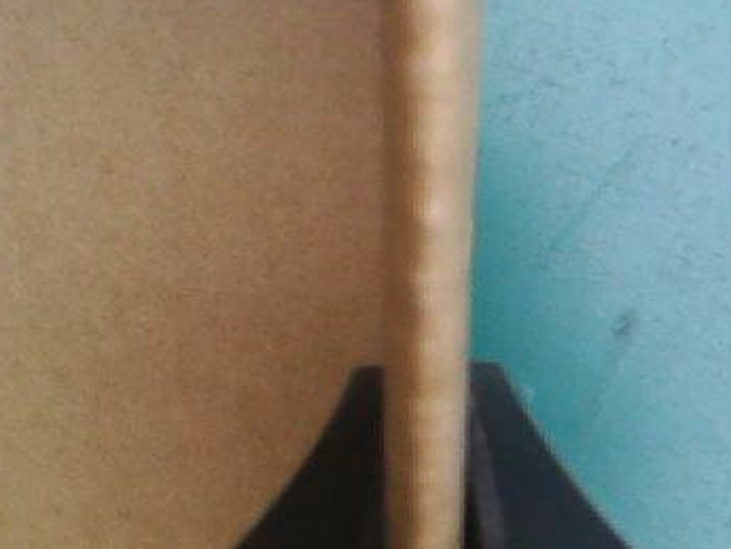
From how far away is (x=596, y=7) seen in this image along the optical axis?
0.322 meters

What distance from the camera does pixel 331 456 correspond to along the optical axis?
98 mm

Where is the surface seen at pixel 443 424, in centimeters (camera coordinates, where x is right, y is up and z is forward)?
(0.7, -1.2, 8.9)

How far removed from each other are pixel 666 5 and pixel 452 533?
0.889 feet

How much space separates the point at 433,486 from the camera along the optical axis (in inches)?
3.52

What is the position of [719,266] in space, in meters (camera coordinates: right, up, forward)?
(0.107, 0.002, 0.313)

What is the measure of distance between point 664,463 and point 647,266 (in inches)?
2.28

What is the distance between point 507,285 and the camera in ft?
1.062

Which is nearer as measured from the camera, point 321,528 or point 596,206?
point 321,528

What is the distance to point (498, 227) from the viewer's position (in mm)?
325

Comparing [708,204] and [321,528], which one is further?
[708,204]

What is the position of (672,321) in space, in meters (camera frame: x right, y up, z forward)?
(0.092, -0.014, 0.315)

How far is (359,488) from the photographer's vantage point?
0.305 feet

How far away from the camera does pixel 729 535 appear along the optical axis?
30.9 centimetres

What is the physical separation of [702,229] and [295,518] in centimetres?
25.2

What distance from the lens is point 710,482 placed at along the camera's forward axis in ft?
1.020

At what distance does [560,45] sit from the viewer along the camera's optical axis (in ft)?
1.062

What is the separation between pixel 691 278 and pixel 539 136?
63 millimetres

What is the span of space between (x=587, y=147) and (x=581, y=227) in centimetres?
2.5

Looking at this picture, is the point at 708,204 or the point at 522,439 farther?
the point at 708,204

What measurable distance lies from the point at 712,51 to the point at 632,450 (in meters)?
0.124
